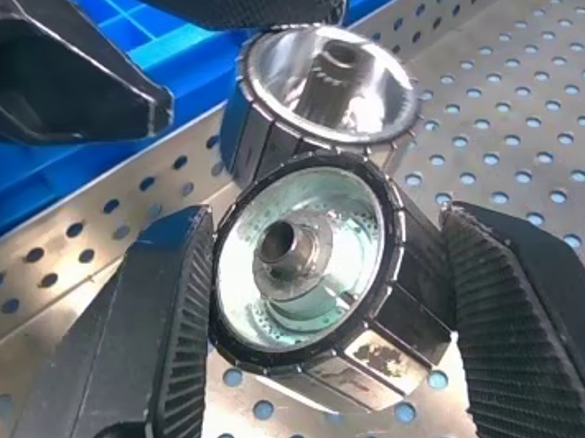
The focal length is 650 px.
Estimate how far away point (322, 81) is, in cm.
10.9
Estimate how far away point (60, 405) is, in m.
0.060
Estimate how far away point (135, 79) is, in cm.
8.0
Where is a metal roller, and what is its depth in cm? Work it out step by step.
Position in the image: (315, 86)
Opposite edges: (227, 111), (415, 92)
Span in pixels = √((415 − 227)² + (111 − 92)²) = 189 px
Actual span ≈ 3.0 cm
Distance = focal length × actual span / span in pixels = 650 × 3.0 / 189 = 10.3 cm
